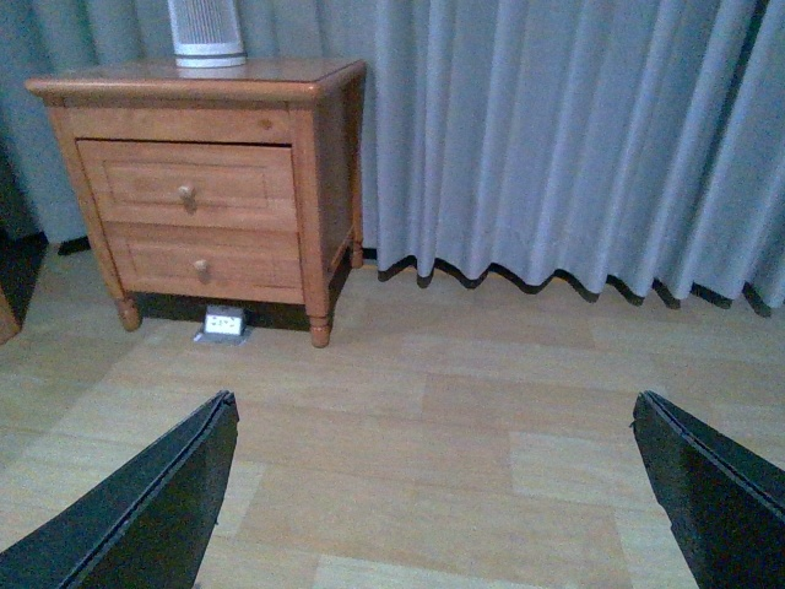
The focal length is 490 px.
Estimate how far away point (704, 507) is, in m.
0.081
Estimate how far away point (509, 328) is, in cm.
107.2
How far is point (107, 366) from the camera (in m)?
0.948
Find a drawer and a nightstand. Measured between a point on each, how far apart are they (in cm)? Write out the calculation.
Drawer: at (191, 184), depth ~ 82.5 cm
Nightstand: at (216, 177), depth ~ 81.3 cm
Gap in the image plane ~ 4.7 cm
Depth gap = 82.5 - 81.3 = 1.2 cm
Total distance = sqrt(gap in the image plane**2 + depth gap**2) = sqrt(4.7**2 + 1.2**2) = 4.9 cm
